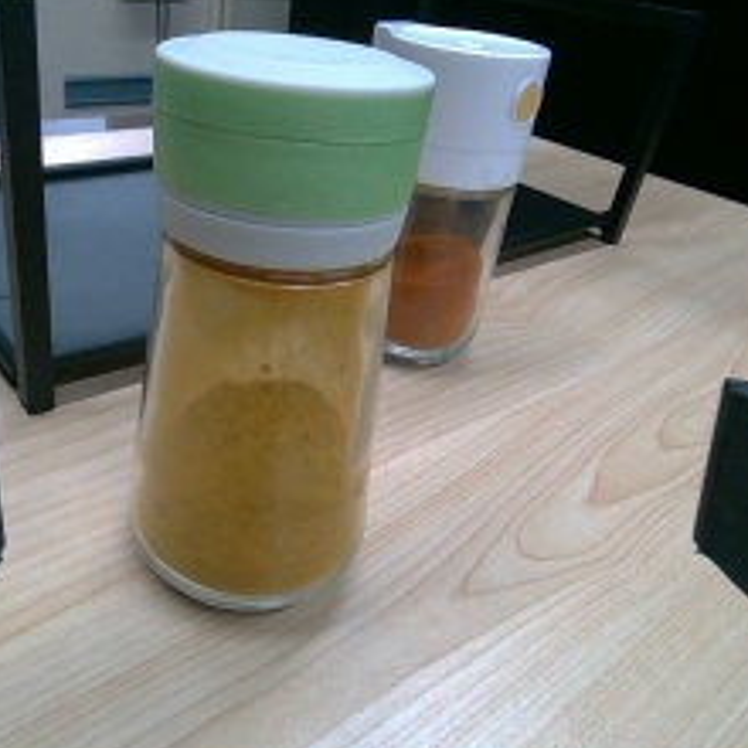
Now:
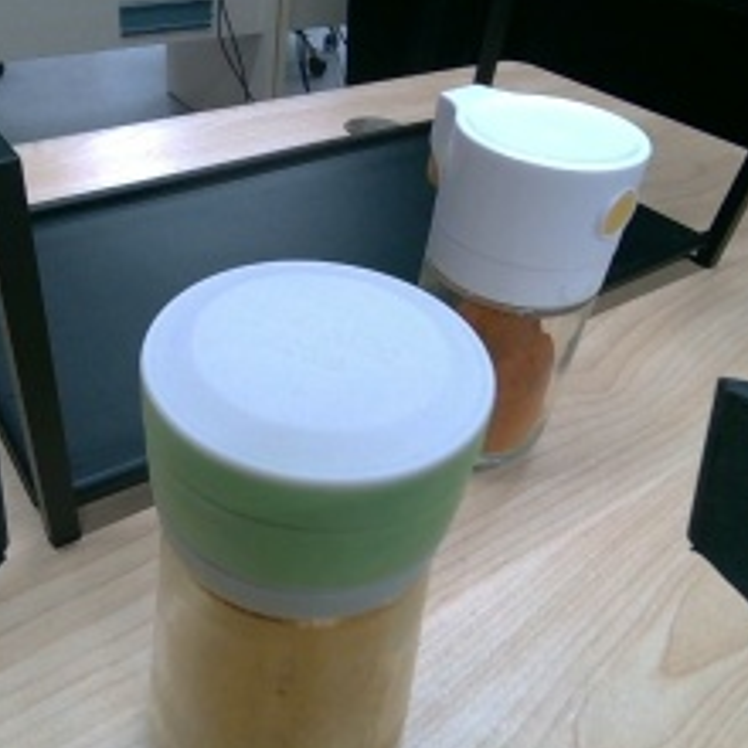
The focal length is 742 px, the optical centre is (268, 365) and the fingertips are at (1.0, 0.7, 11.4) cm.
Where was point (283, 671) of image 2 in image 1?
[266, 340]
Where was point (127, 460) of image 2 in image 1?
[101, 344]
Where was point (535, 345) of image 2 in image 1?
[465, 254]
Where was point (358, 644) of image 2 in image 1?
[335, 311]
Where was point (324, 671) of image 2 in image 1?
[304, 341]
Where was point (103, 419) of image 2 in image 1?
[77, 318]
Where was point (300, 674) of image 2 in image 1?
[282, 345]
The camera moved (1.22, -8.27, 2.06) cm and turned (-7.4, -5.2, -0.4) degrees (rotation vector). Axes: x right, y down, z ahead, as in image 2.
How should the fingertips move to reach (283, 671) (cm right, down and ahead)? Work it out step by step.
In image 1: (266, 340)
Lens distortion: small
With the camera's turn undone = (266, 340) rotated by (7.4, 5.2, 0.4) degrees = (335, 243)
Parallax in y = 243 - 671 = -428 px
Pixels from centre = 243 - 365 = -122 px
Depth = (focal length * move down - pixels from centre * move ahead) / parallax = (742 * (-8.27) - (-122) * 2.06) / (-428) = (-6136.34 - (-251.32)) / (-428) = -5885.02 / (-428) = 13.8 cm
Right of the camera = (x - centre x) * depth / focal length = (283 - 268) * 13.8 / 742 = 0.3 cm
Down from the camera = (y - centre y) * depth / focal length = (671 - 365) * 13.8 / 742 = 5.7 cm
From the fingertips = (right, down, depth) - fingertips = (0.3, 5.7, 13.8) - (1.0, 0.7, 11.4) = (-0.7, 5.0, 2.4) cm
Between the fingers? no
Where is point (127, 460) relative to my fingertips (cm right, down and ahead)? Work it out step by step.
In image 1: (101, 344)
Lens distortion: small
With the camera's turn undone = (101, 344) rotated by (7.4, 5.2, 0.4) degrees = (170, 247)
Parallax in y = 247 - 460 = -213 px
Pixels from centre = 247 - 365 = -118 px
Depth = (focal length * move down - pixels from centre * move ahead) / parallax = (742 * (-8.27) - (-118) * 2.06) / (-213) = (-6136.34 - (-243.08)) / (-213) = -5893.26 / (-213) = 27.7 cm
Right of the camera = (x - centre x) * depth / focal length = (127 - 268) * 27.7 / 742 = -5.3 cm
Down from the camera = (y - centre y) * depth / focal length = (460 - 365) * 27.7 / 742 = 3.5 cm
From the fingertips = (right, down, depth) - fingertips = (-5.3, 3.5, 27.7) - (1.0, 0.7, 11.4) = (-6.3, 2.8, 16.3) cm
Between the fingers? no
